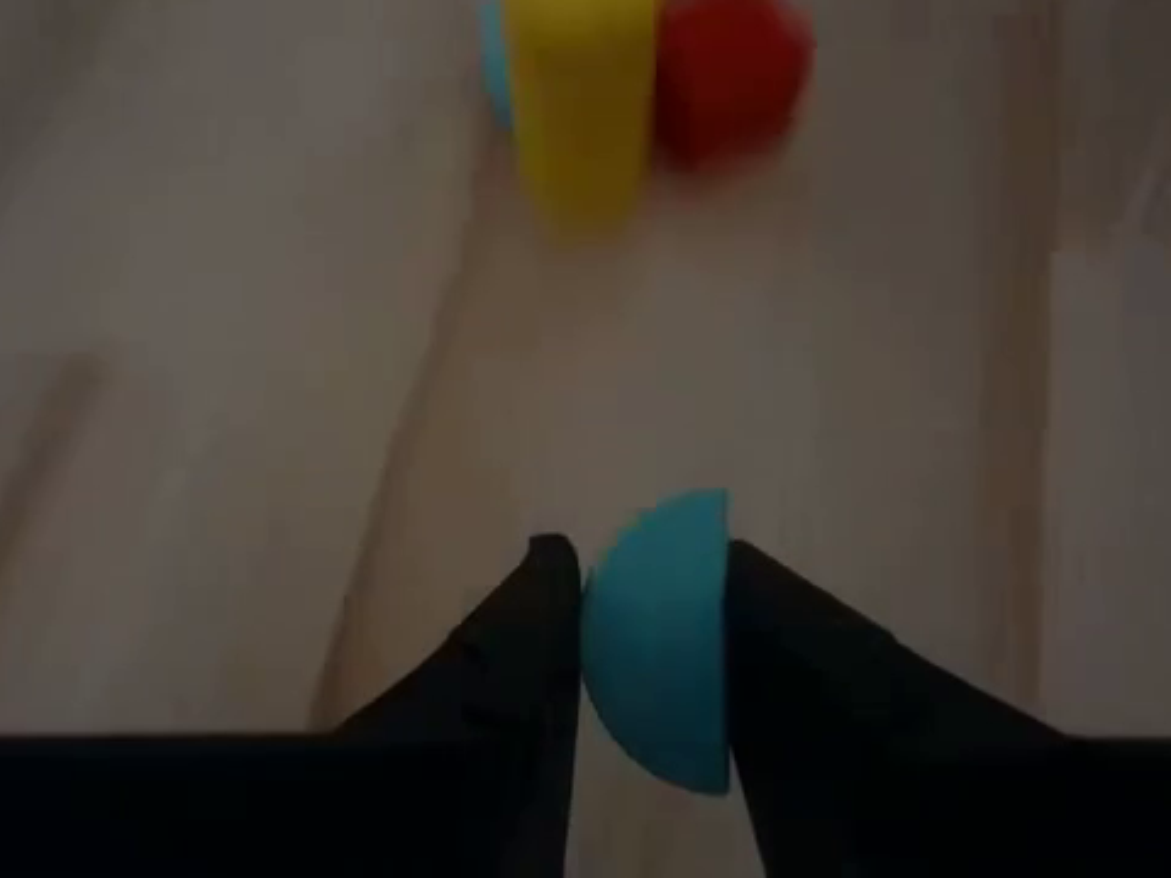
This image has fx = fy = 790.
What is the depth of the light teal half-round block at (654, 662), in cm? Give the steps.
True size ≈ 2.9 cm
Endpoints: (653, 511), (655, 774)
Apparent size = √((655 − 653)² + (774 − 511)²) = 263 px
Depth = focal length × true size / apparent size = 790 × 2.9 / 263 = 8.7 cm
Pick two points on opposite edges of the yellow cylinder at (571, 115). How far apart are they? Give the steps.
True size ≈ 2.8 cm
Endpoints: (513, 115), (650, 115)
Apparent size = 650 − 513 = 137 px
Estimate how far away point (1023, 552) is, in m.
0.159
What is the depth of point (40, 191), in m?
0.193
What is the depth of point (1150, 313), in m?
0.176
